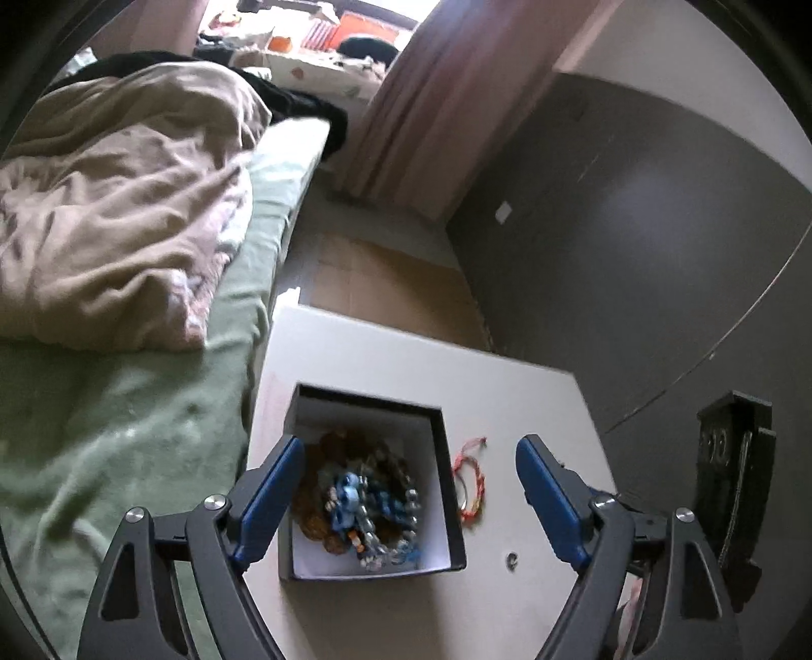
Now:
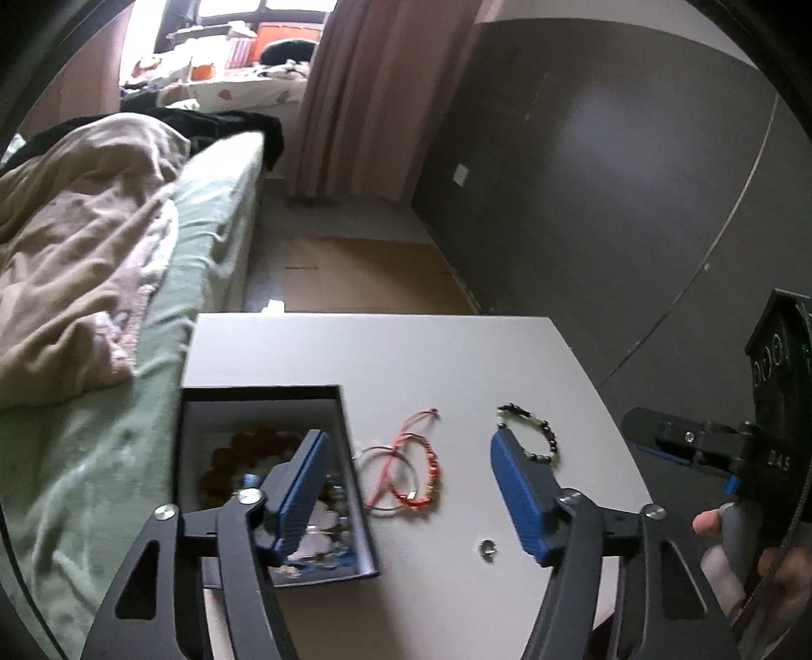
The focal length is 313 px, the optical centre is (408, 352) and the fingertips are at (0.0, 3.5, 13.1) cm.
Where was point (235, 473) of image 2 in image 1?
[321, 468]
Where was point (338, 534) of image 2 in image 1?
[407, 533]
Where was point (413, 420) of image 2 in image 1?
[469, 445]
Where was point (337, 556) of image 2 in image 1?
[403, 553]
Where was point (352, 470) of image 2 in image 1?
[447, 481]
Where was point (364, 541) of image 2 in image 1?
[442, 540]
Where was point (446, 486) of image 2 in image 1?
[486, 504]
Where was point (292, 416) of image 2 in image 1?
[385, 427]
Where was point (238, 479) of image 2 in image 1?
[325, 474]
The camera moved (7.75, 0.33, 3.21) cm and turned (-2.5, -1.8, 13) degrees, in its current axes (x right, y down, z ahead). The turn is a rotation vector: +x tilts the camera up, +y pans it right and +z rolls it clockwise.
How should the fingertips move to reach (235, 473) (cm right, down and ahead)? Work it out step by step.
In image 1: (321, 468)
Lens distortion: too large to triangulate
Depth by eye ≈ 16.7 cm
Right of the camera ≈ -11.0 cm
Down from the camera ≈ 7.7 cm
Offset = (right, down, depth) - fingertips = (-11.0, 7.7, 16.7) - (0.0, 3.5, 13.1) = (-11.0, 4.2, 3.6) cm
Is that point where the fingertips would close? no
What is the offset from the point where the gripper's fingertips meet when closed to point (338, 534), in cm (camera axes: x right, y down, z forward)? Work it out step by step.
In image 1: (407, 533)
Lens distortion: too large to triangulate
Depth by eye ≈ 15.7 cm
Right of the camera ≈ -4.0 cm
Down from the camera ≈ 10.5 cm
Offset = (right, down, depth) - fingertips = (-4.0, 10.5, 15.7) - (0.0, 3.5, 13.1) = (-4.0, 7.0, 2.6) cm
Is that point where the fingertips would close? no
